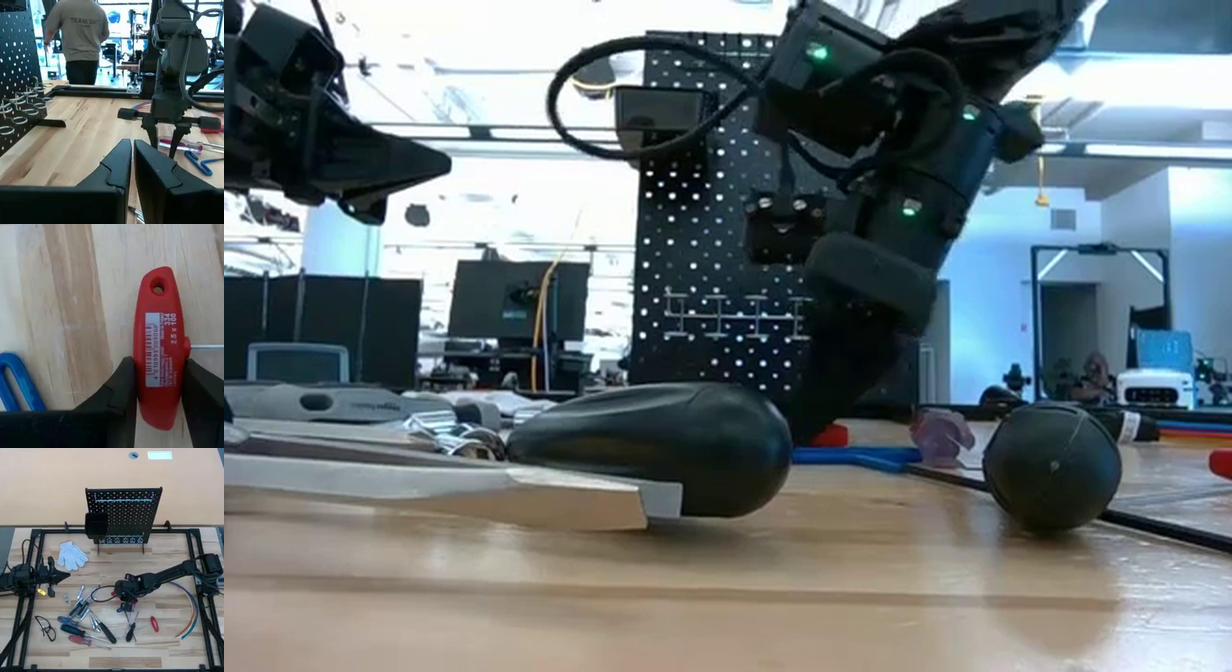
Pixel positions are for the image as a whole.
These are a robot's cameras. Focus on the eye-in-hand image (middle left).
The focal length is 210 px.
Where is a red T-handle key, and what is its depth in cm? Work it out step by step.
Pixel: (157, 345)
Edges: (161, 266), (161, 430)
Span in the image = 430 - 266 = 164 px
Physical span ≈ 7.0 cm
Depth = focal length × physical span / span in the image = 210 × 7.0 / 164 = 9.0 cm
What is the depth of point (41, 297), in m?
0.102
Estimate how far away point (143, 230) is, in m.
0.103
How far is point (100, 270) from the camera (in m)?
0.102
